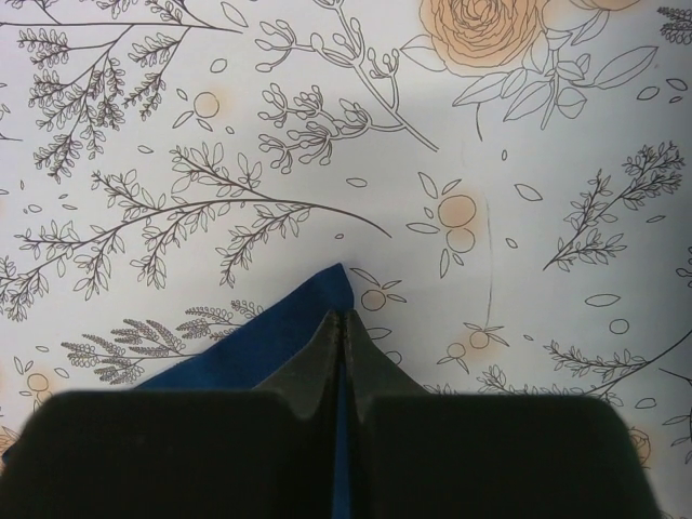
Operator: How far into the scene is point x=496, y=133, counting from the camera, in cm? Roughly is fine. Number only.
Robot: 14
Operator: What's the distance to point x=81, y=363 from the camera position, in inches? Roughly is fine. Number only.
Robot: 7
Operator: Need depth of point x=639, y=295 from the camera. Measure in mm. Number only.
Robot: 144
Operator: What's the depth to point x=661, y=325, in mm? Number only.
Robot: 145
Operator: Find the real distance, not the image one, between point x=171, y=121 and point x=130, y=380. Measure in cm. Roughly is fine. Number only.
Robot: 10
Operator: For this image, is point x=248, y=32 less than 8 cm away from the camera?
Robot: no
